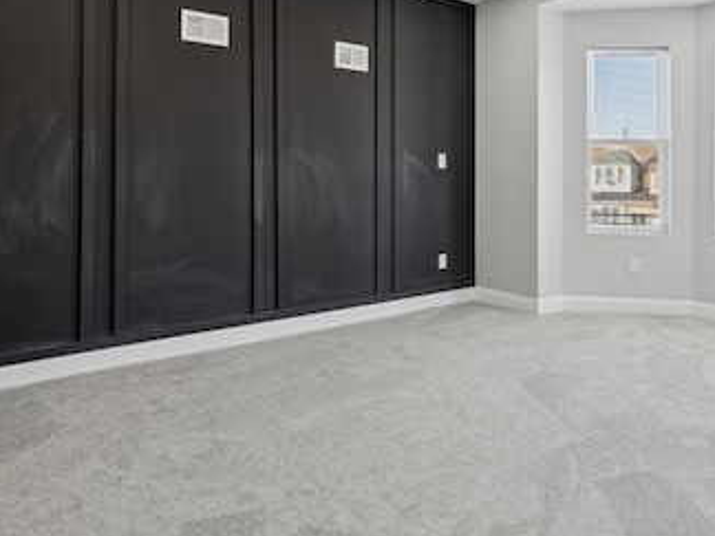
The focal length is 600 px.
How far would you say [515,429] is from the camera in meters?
2.87

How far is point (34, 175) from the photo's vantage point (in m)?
3.77

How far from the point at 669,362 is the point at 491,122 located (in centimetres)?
278

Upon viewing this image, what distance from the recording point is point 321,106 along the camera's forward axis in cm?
478

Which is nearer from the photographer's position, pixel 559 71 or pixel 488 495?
pixel 488 495

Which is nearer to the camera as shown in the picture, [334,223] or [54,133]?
[54,133]

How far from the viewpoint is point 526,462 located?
8.30 ft

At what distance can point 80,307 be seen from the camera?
3993 millimetres

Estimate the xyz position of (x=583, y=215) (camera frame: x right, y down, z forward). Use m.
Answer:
(2.07, -0.49, 5.21)

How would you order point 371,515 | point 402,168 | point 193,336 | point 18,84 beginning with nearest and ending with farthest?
1. point 371,515
2. point 18,84
3. point 193,336
4. point 402,168

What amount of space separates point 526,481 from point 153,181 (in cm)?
302

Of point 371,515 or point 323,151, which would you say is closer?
point 371,515

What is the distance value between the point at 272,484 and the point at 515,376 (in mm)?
1711

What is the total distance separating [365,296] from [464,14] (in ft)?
9.49

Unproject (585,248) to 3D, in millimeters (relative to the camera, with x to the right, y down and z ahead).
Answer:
(2090, -188, 5233)

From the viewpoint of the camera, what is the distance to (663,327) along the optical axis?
4.56 m

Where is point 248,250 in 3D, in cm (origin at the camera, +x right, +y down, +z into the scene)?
(-76, -16, 456)

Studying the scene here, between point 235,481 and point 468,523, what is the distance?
936 millimetres

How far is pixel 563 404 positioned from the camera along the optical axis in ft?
10.3

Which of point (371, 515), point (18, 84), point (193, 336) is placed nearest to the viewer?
point (371, 515)

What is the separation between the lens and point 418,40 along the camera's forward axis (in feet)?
17.3

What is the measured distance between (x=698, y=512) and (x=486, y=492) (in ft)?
2.43

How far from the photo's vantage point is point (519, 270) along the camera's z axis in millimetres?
5350
